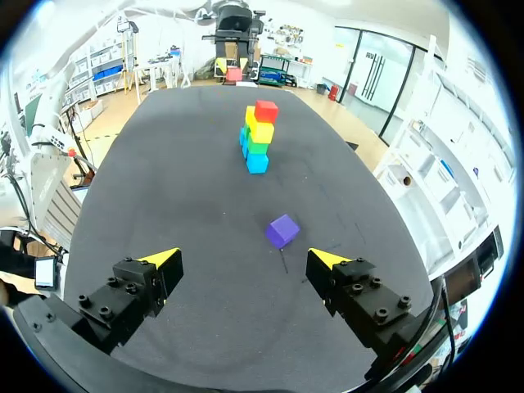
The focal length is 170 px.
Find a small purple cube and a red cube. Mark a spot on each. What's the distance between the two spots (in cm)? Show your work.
Small purple cube: at (282, 229), depth: about 21.2 cm
Red cube: at (266, 110), depth: about 25.4 cm
Offset across the image: about 17.8 cm
Depth offset = 25.4 - 21.2 = 4.2 cm
Distance = sqrt(offset across the image^2 + depth offset^2) = sqrt(17.8^2 + 4.2^2) = 18.3 cm
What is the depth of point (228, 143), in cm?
36.9
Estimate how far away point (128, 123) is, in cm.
39.8
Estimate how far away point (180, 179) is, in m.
0.28
